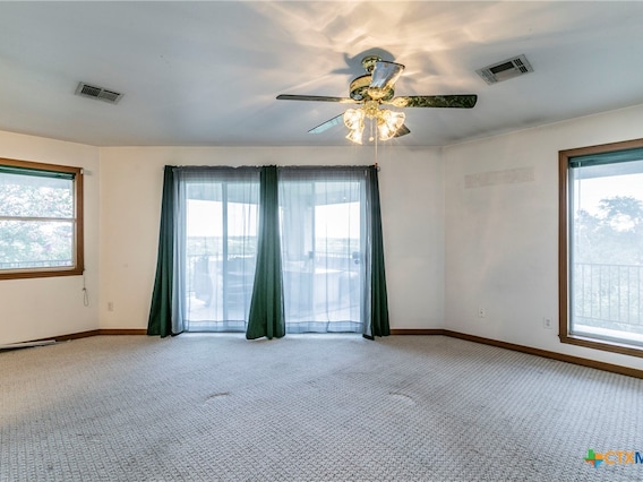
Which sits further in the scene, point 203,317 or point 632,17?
point 203,317

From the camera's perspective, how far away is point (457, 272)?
417cm

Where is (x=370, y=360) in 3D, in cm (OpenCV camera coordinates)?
(52, 126, 334)

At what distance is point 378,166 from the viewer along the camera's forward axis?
421 centimetres

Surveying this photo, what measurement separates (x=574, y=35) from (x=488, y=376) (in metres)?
2.72

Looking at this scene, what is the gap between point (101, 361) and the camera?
129 inches

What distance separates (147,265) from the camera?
4.23 meters

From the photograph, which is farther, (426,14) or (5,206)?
(5,206)

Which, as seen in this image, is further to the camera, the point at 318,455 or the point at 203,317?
the point at 203,317

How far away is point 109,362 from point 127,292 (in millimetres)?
1191

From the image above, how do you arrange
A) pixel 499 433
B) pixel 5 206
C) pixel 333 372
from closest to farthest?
pixel 499 433 → pixel 333 372 → pixel 5 206

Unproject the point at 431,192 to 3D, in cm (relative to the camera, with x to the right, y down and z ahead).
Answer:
(149, -65, 428)

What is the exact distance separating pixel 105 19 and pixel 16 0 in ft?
1.27

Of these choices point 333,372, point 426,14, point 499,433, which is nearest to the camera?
point 426,14

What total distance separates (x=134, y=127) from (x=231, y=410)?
3017 mm

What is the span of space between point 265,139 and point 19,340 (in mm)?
3670

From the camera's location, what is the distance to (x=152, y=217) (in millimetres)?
4231

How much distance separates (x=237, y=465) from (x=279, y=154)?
3.42 meters

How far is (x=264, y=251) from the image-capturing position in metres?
4.05

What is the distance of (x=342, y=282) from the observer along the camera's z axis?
4155mm

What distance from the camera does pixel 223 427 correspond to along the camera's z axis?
216 cm

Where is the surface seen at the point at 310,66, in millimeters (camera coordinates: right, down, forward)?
(-73, -1212, 2194)

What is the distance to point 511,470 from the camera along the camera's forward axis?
1773 mm
